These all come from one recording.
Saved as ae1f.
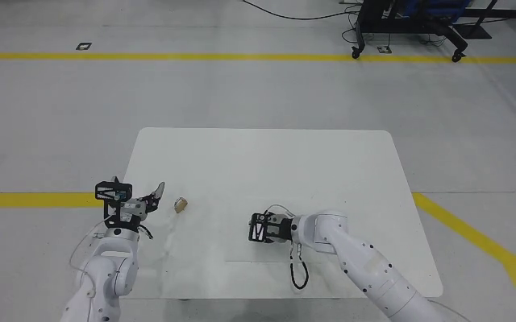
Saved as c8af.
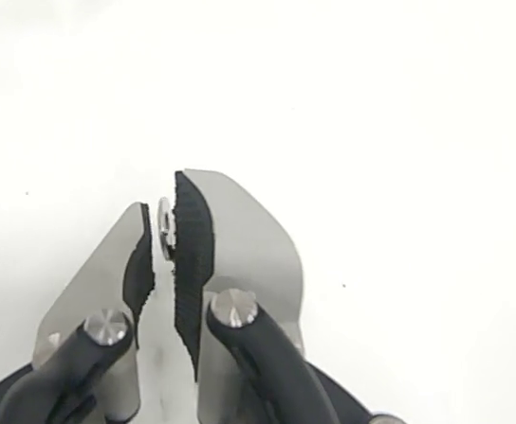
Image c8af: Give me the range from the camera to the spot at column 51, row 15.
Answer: 15.4 cm
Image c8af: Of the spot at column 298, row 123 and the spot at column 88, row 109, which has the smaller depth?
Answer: the spot at column 88, row 109
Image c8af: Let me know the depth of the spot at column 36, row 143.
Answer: 14.3 cm
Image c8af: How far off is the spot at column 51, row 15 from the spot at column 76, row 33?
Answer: 1.2 cm
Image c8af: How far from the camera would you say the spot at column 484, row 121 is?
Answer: 22.3 cm
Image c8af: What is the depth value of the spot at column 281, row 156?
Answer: 17.9 cm
